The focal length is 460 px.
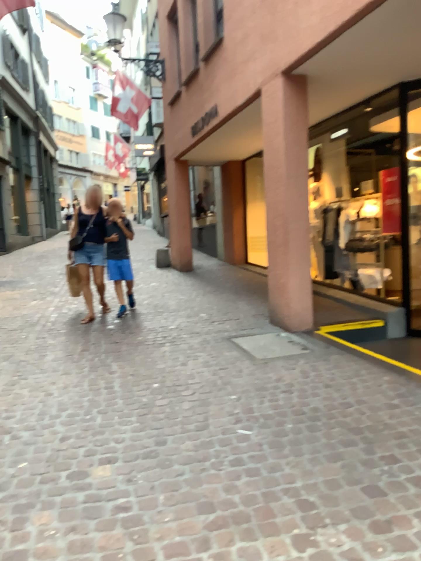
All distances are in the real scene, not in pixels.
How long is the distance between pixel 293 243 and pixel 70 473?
320cm

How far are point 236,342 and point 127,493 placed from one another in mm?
2494

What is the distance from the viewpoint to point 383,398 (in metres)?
3.07

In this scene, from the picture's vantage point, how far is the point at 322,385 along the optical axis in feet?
11.0

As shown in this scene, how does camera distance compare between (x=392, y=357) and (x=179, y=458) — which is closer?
(x=179, y=458)

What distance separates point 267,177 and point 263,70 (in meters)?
1.17

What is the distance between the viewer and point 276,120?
4.73 metres

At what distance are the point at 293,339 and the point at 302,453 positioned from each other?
2.20 m

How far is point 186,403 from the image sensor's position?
3.16 metres

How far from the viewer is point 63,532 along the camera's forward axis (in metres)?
1.93

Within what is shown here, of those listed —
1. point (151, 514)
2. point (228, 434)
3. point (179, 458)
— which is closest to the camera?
point (151, 514)

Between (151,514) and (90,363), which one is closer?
(151,514)

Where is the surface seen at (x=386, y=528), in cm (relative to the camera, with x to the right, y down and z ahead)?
(71, 103, 187)

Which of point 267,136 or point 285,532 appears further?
point 267,136

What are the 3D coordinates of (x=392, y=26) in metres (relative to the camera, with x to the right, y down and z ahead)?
(1.42, -1.92, 3.57)

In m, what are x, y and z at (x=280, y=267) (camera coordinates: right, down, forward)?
(0.75, -0.07, 4.89)

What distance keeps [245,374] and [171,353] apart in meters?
0.89

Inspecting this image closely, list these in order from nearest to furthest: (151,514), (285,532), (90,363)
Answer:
(285,532) → (151,514) → (90,363)

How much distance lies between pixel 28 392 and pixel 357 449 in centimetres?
238

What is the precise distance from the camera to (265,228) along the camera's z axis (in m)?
4.94

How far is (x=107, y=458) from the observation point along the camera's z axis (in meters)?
2.50

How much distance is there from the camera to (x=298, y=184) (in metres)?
4.74

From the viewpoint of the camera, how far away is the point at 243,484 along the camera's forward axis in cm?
222
